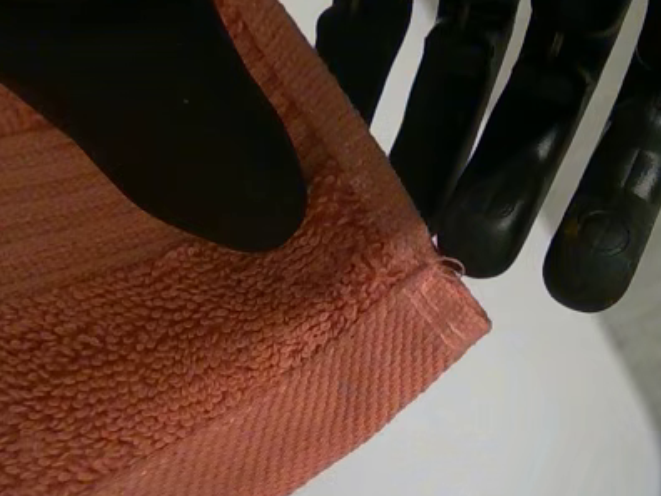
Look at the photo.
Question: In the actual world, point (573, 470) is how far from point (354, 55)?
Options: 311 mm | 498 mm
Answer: 311 mm

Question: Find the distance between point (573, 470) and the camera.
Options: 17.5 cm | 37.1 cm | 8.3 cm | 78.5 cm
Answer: 37.1 cm

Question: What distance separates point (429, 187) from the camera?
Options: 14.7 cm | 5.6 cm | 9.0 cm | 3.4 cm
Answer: 14.7 cm

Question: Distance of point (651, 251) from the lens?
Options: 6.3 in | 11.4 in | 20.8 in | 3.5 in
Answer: 20.8 in

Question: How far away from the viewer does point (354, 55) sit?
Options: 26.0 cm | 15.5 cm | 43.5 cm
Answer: 15.5 cm

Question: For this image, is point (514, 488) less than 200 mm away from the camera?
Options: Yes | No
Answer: No

